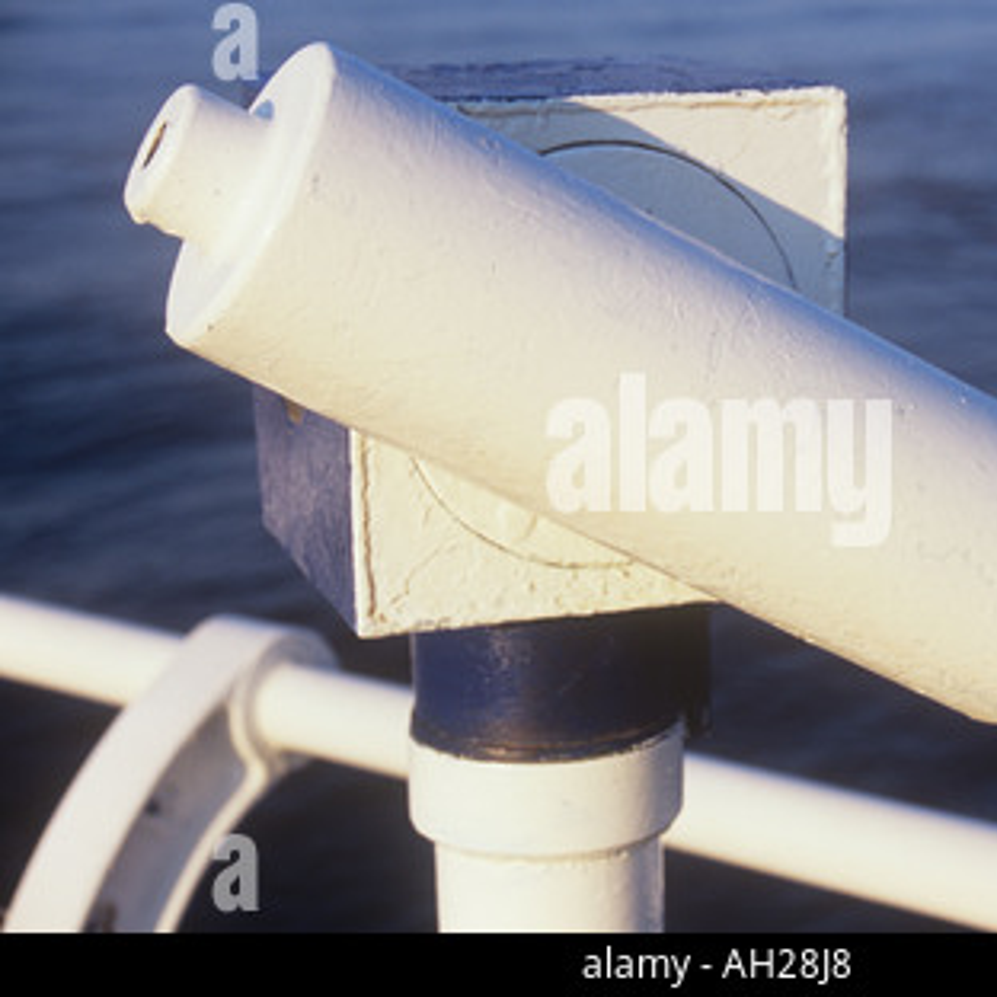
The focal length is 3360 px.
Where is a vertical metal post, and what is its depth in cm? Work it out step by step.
Pixel: (554, 765)
Edges: (493, 928), (611, 615)
Size in pixels = √((611 - 493)² + (928 - 615)²) = 335 px
Real size ≈ 17.5 cm
Depth = focal length · real size / size in pixels = 3360 · 17.5 / 335 = 175.5 cm
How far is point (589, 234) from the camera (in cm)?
147.6
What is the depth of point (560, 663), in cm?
174.3
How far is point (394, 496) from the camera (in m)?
1.635
